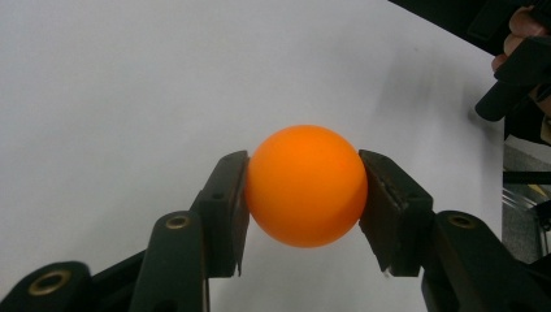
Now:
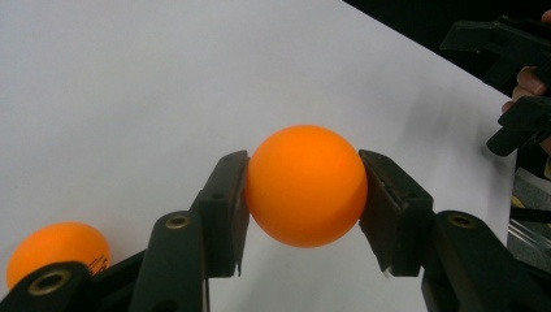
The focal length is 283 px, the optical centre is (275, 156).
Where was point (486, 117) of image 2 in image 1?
[472, 78]
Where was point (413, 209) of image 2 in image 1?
on the gripper
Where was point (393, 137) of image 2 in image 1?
[367, 108]
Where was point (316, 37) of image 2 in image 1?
out of view
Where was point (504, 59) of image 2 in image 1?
[494, 0]
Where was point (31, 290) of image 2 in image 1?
on the gripper
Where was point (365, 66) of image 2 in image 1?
[331, 29]
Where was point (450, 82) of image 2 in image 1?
[428, 42]
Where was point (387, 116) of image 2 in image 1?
[360, 85]
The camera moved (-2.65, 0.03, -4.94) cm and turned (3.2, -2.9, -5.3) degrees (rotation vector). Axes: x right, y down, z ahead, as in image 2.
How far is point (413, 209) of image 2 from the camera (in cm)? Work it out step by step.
Match in image 1: it moves with the camera, so can't triangulate
Depth by eye ≈ 6.4 cm
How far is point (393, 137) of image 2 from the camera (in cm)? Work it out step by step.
Match in image 1: (367, 108)
Lens distortion: small
With the camera's turn undone = (367, 108) rotated by (-3.2, 2.9, 5.3) degrees = (386, 133)
Disparity in x = 386 − 393 = -7 px, too small to triangulate
Depth by eye ≈ 29.5 cm
